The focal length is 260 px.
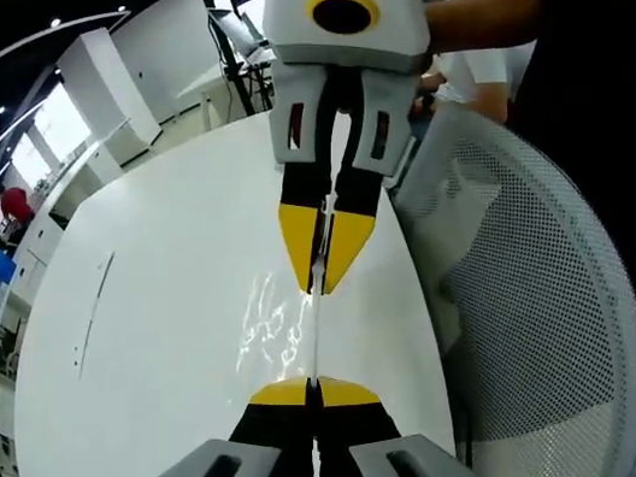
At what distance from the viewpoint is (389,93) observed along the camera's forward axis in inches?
4.67

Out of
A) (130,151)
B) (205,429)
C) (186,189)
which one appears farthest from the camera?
(130,151)

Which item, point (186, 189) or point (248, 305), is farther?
point (186, 189)

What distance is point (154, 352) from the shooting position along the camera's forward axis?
27.5 cm

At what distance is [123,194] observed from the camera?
64.1cm

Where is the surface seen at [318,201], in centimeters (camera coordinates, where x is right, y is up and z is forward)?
(0.0, 2.1, 14.2)

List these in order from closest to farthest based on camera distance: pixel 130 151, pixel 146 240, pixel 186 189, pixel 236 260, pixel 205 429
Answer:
1. pixel 205 429
2. pixel 236 260
3. pixel 146 240
4. pixel 186 189
5. pixel 130 151

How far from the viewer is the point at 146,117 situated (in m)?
3.157

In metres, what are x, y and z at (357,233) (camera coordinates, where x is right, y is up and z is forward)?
(0.021, 0.003, 0.139)

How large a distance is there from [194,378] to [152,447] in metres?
0.126

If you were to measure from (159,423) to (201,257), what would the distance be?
0.256 m

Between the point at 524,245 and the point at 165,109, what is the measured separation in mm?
5213

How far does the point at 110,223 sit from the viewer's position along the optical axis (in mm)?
546

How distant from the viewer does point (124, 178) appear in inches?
28.90

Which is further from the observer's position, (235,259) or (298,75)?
(235,259)

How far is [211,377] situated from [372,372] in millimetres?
181

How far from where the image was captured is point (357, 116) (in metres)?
0.137

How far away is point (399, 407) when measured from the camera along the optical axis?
191 mm

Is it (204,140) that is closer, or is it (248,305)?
(248,305)

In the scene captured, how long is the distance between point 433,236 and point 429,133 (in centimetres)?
12.7

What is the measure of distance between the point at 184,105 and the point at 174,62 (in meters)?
0.914

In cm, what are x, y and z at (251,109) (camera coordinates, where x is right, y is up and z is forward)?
(-25.2, 50.7, 87.7)

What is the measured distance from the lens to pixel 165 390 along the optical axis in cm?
23.8
